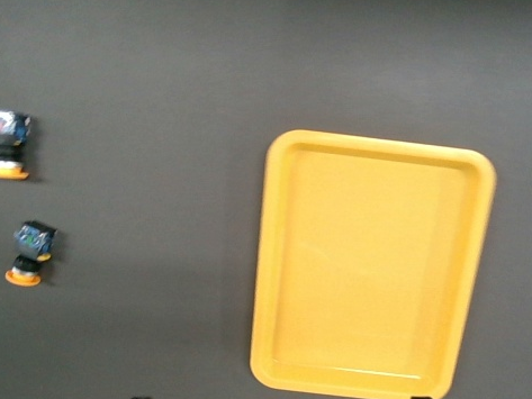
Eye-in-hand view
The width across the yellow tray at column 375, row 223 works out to 10.5 in.
